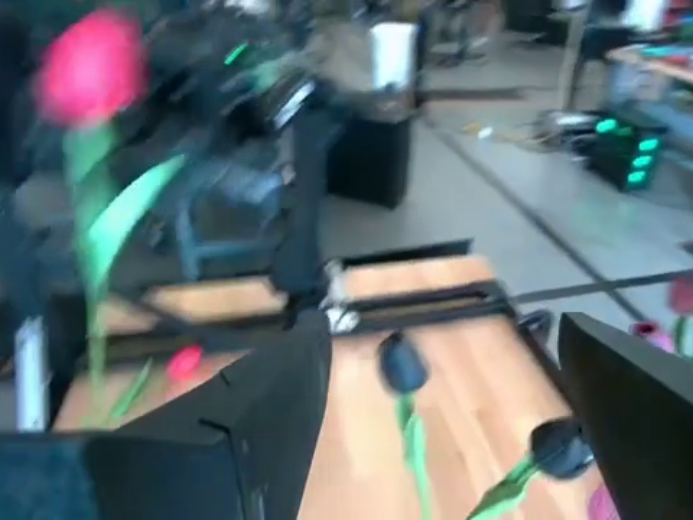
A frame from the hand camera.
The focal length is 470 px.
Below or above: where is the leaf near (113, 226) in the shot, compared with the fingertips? above
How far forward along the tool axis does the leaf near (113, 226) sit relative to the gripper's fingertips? 0.186 m
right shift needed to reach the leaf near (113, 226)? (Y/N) N
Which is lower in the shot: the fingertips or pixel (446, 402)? pixel (446, 402)
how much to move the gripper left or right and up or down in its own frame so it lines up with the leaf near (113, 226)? left: 0.189 m, down: 0.030 m
